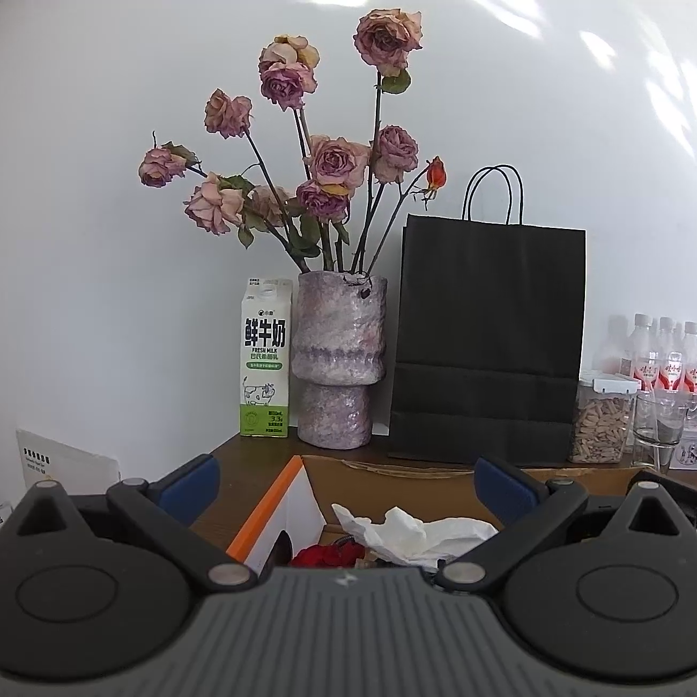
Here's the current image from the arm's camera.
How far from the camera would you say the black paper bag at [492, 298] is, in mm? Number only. 495
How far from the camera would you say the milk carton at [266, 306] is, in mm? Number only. 558
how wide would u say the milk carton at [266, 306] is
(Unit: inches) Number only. 2.7
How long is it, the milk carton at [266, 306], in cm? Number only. 23.0
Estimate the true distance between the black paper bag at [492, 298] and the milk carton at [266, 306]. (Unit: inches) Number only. 12.2
